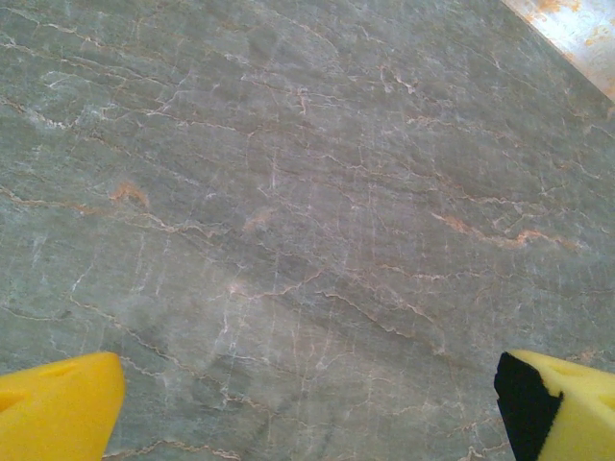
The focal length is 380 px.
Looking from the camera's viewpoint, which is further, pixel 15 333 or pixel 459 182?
pixel 459 182

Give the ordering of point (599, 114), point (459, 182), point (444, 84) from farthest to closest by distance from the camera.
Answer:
point (599, 114)
point (444, 84)
point (459, 182)

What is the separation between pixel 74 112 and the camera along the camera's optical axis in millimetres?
214

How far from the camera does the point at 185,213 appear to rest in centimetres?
22.2

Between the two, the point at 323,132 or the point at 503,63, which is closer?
the point at 323,132

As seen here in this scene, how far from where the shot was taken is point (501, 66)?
0.395 meters

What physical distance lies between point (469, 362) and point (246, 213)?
0.191 meters

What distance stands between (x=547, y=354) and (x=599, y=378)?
27.8 centimetres

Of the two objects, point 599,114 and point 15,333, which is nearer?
point 15,333

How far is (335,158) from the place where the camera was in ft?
0.905

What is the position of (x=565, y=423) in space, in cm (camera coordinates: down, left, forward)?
(3.6, -4.9, 7.0)

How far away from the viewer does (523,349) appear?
0.966 feet

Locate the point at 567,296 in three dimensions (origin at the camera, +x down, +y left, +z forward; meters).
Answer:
(0.058, -0.235, 0.333)

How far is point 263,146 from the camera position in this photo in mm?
255

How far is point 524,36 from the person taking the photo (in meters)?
0.430

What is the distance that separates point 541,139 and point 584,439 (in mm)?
398

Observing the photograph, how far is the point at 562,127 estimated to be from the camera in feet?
1.340

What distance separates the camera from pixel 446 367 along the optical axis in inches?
10.33

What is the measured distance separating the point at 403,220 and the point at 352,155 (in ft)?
0.204

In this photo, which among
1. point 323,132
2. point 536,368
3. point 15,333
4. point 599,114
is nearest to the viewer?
point 536,368

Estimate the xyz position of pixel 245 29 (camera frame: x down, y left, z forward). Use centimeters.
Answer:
(-14.9, 4.2, 27.8)

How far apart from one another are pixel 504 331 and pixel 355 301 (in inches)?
5.30

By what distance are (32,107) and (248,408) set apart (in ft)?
0.667
